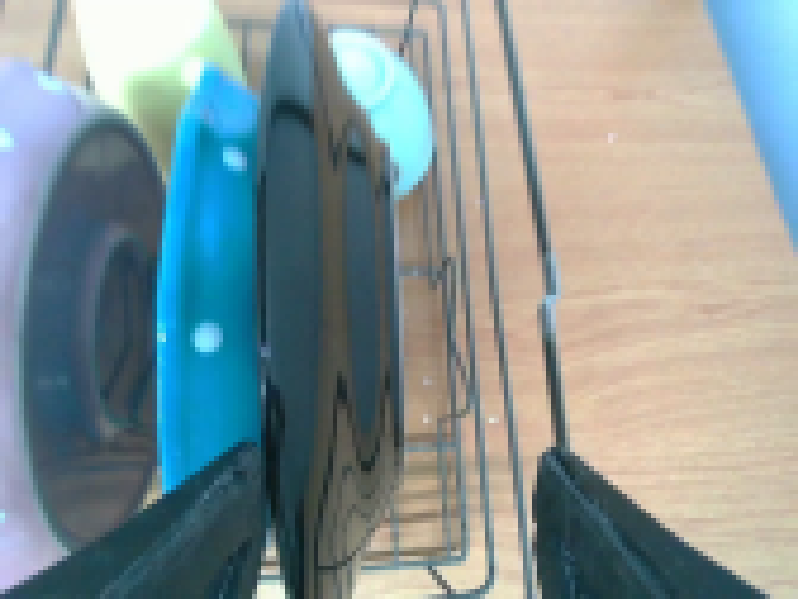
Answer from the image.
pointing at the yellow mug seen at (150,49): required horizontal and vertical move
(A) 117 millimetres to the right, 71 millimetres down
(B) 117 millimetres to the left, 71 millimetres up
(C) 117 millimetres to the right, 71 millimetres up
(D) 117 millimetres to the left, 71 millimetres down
B
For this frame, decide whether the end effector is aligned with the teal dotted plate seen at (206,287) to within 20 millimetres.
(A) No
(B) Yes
A
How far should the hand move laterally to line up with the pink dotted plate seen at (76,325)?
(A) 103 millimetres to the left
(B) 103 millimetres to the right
A
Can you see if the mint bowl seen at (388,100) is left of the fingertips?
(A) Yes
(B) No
A
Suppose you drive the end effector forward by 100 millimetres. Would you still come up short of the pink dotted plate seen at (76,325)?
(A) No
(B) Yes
A
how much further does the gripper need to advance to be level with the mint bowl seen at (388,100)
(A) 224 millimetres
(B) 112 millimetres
A
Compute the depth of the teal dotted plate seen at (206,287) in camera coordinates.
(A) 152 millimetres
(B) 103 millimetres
B
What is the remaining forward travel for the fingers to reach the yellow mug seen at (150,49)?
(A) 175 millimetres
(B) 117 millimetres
A
